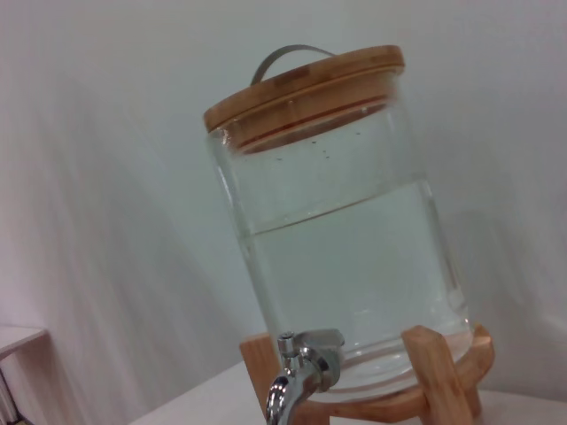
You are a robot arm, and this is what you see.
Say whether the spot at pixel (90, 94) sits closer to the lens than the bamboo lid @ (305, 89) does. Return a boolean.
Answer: false
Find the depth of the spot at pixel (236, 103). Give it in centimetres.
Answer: 33.2
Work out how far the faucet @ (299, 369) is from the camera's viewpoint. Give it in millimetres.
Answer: 347
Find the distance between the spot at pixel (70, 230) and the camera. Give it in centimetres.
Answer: 121.8
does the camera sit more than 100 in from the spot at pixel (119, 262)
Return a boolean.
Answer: false
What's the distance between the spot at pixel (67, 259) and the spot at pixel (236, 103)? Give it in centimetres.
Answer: 110.1
